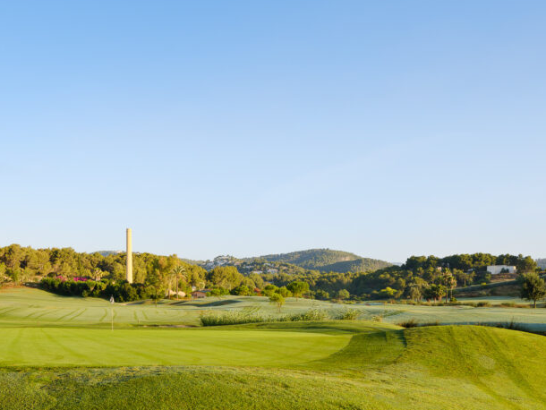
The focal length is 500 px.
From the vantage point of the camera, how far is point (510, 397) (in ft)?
39.1

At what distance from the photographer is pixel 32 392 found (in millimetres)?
8083

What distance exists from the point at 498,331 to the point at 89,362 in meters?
12.9

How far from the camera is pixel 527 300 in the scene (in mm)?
74906

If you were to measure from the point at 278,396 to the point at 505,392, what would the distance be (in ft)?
22.1

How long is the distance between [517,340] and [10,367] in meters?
14.5

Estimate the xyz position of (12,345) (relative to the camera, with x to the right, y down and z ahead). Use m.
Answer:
(-10.69, 5.77, 19.36)

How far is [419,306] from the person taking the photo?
66611mm

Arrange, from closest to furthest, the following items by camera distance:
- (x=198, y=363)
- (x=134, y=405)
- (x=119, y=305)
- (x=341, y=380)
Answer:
(x=134, y=405)
(x=341, y=380)
(x=198, y=363)
(x=119, y=305)

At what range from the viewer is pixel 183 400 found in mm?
7605

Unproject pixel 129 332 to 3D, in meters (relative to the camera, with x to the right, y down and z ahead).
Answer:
(-7.60, 6.75, 25.69)

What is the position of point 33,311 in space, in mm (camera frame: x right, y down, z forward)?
(-28576, 12848, 56755)

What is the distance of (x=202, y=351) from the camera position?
17048 mm

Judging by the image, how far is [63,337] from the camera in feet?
75.3

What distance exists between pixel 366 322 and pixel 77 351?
16493mm

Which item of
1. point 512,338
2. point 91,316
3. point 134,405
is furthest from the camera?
point 91,316

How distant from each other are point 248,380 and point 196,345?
978 centimetres

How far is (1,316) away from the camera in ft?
174

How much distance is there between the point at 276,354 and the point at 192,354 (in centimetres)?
274

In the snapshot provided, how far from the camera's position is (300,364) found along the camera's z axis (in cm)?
1442

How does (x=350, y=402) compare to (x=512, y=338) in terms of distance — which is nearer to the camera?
(x=350, y=402)

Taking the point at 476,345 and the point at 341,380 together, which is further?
the point at 476,345
